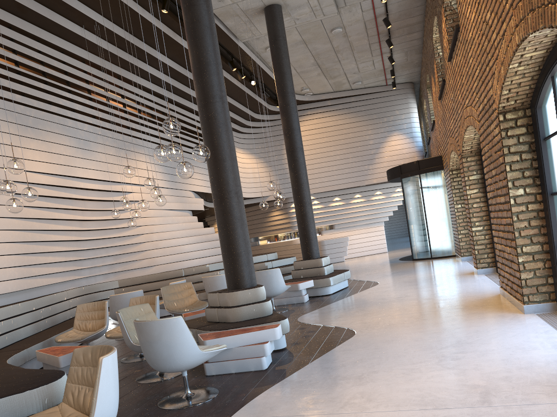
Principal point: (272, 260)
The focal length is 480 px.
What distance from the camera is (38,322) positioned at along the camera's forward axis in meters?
7.53

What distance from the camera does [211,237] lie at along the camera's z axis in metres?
11.9

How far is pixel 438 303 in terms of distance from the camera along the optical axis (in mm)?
6705

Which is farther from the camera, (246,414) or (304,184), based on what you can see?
(304,184)

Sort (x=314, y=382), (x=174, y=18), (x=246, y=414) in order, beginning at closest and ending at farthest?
(x=246, y=414) → (x=314, y=382) → (x=174, y=18)

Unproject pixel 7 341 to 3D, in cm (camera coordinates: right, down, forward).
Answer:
(-359, 110, 650)

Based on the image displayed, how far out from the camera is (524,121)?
5.11m

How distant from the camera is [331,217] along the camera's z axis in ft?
61.8

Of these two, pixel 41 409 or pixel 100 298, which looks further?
pixel 100 298

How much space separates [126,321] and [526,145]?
4.67 m

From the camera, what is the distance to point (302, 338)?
5.84 meters

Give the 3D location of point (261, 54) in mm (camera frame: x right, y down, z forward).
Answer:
(-292, -5471, 12696)

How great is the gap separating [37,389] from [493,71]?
518cm

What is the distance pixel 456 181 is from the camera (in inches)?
454

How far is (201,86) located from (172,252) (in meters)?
5.68

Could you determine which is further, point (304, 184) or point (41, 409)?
point (304, 184)

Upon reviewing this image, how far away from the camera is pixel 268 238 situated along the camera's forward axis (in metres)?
20.2

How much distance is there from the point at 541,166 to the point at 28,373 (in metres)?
5.16

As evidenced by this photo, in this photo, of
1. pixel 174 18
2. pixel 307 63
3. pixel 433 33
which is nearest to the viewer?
pixel 174 18

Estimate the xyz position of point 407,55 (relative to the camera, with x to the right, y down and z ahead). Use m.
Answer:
(4.09, -6.25, 14.61)

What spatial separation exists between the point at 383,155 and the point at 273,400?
50.3ft

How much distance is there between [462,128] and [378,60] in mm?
7475

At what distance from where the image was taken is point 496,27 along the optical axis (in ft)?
15.2
